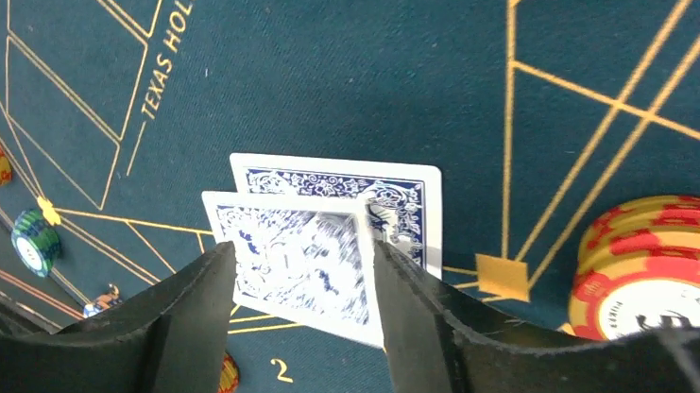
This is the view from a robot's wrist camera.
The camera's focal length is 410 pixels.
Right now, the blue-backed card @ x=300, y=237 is 0.030 metres from the gripper tips.
